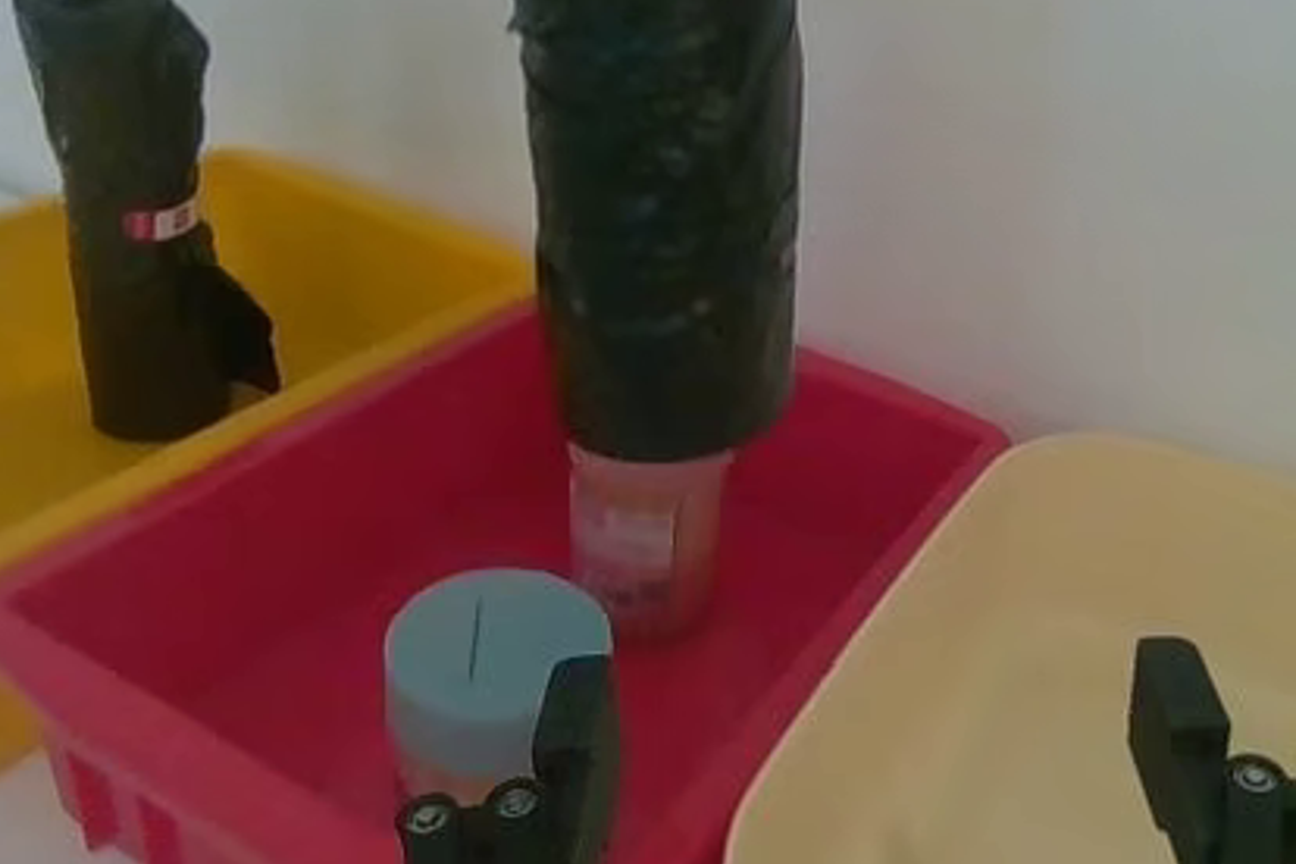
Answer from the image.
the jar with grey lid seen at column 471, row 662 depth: 27.0 centimetres.
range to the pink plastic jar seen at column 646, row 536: 37.6 centimetres.
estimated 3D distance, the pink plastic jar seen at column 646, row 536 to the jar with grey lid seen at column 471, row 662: 11.0 centimetres.
